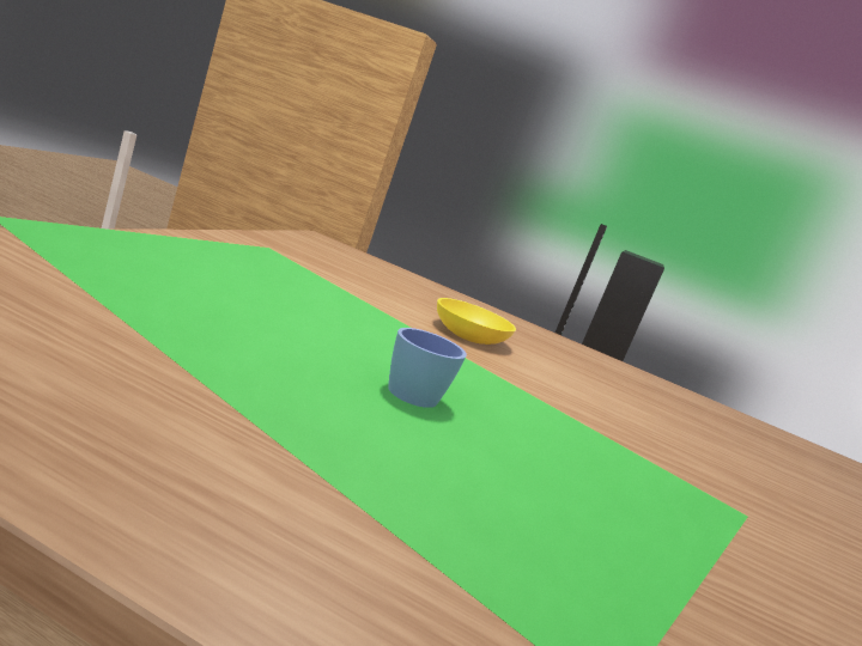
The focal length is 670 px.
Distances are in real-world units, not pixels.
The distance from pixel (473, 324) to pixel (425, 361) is 262 mm.
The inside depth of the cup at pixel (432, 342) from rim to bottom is 49 mm.
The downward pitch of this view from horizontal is 14°.
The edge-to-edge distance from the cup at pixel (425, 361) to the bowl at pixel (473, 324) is 200 mm.
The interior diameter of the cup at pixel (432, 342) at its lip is 56 mm.
